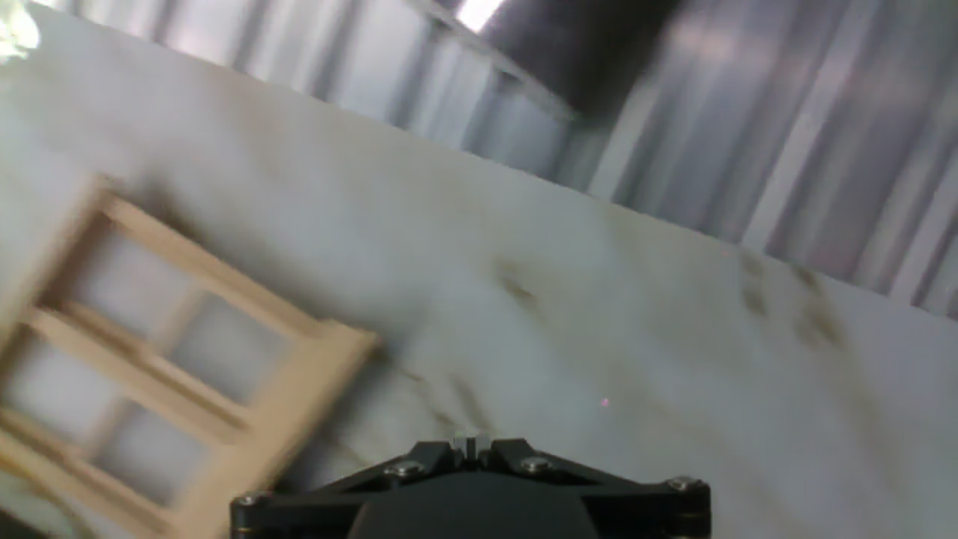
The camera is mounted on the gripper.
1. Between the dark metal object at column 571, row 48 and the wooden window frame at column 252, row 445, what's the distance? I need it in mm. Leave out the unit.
239
